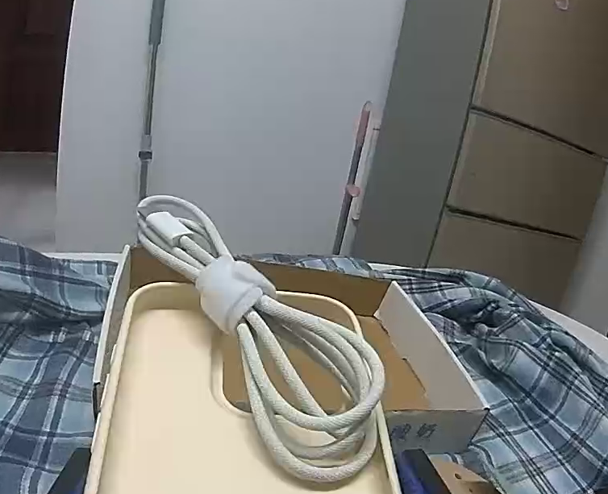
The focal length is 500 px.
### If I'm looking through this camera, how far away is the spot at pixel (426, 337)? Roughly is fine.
38 centimeters

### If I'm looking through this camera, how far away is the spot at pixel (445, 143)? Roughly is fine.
119 centimeters

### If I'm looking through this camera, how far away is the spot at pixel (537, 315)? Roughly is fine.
46 centimeters

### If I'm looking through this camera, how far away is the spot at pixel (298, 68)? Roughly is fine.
141 centimeters

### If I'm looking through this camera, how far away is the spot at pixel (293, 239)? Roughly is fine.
161 centimeters

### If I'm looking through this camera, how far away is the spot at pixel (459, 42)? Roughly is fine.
114 centimeters

